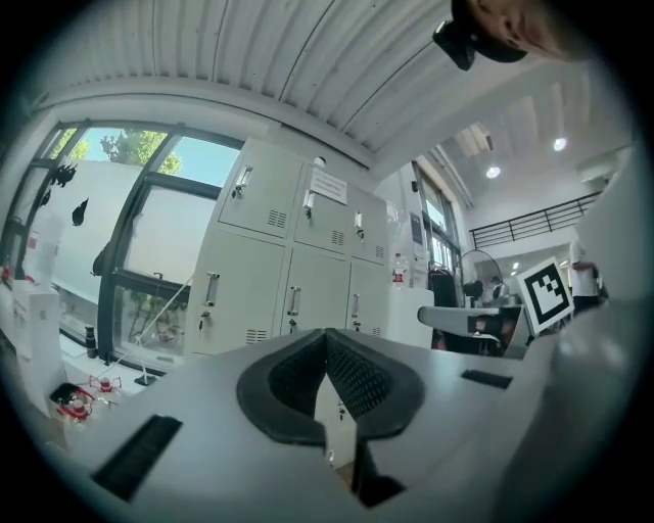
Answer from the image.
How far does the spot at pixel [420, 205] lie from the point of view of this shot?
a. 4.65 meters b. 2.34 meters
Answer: b.
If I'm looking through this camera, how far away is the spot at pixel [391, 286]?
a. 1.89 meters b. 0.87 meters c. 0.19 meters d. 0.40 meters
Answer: b.
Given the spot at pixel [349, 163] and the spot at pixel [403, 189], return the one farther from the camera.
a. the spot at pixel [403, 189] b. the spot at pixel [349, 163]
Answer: a.
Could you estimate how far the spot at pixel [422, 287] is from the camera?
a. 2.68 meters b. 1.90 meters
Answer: b.
